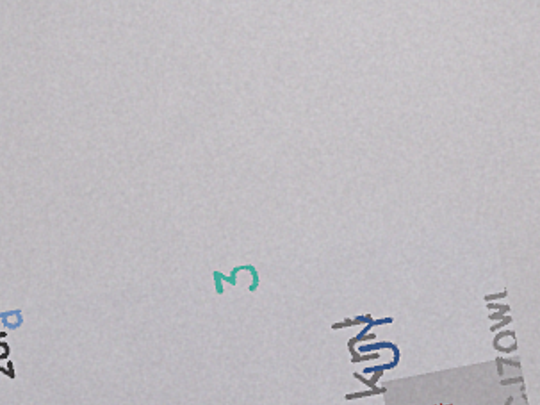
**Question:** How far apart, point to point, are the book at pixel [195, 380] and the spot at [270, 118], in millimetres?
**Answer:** 68 millimetres

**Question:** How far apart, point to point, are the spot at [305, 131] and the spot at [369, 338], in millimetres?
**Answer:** 56 millimetres

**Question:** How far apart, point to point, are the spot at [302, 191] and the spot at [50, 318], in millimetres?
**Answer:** 68 millimetres

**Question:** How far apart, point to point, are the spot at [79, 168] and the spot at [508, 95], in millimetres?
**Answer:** 108 millimetres

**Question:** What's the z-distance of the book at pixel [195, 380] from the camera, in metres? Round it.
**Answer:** 0.19 metres

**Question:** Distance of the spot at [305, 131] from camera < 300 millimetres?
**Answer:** yes

